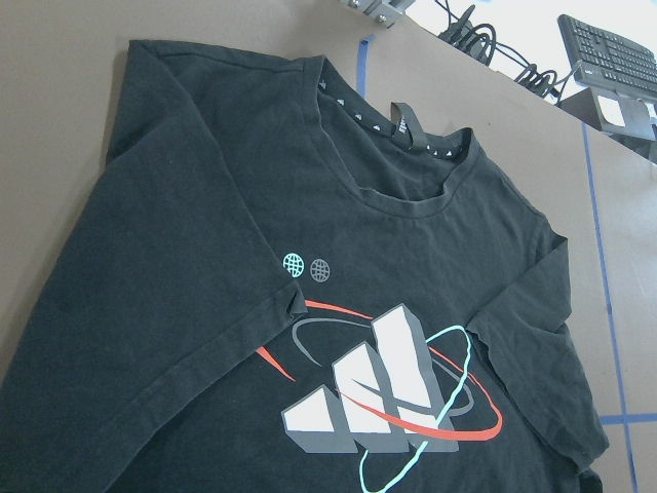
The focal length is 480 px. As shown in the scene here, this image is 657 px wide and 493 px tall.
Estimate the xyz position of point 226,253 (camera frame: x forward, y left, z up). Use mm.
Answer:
(317, 68, -3)

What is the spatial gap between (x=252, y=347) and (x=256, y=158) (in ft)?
0.449

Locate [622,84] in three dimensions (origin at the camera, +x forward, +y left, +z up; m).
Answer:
(1.006, -0.621, 0.348)

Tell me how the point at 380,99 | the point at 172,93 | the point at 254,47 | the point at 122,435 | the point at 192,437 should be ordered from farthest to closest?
the point at 380,99
the point at 254,47
the point at 172,93
the point at 192,437
the point at 122,435

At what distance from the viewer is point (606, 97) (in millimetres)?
843

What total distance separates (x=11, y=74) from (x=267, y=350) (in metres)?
0.225

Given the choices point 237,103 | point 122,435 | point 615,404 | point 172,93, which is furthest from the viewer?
point 615,404

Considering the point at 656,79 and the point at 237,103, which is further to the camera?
the point at 656,79

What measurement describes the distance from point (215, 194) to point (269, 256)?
56 mm

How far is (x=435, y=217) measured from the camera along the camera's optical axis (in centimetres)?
44.4

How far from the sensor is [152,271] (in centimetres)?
28.7

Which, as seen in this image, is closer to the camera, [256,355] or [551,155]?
[256,355]

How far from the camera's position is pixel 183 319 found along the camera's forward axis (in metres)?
0.292

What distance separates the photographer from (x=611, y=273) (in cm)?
62.7

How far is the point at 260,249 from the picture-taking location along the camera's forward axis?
13.05 inches

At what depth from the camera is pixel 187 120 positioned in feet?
1.027

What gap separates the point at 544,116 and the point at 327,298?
43.7cm

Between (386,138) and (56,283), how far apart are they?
0.292m

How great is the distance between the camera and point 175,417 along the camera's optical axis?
28.0cm

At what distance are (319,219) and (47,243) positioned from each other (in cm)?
18.4

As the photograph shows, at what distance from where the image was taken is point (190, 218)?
12.08 inches

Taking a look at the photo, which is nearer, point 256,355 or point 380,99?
point 256,355

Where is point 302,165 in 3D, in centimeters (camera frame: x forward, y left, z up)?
(37.3, 2.1, 6.5)
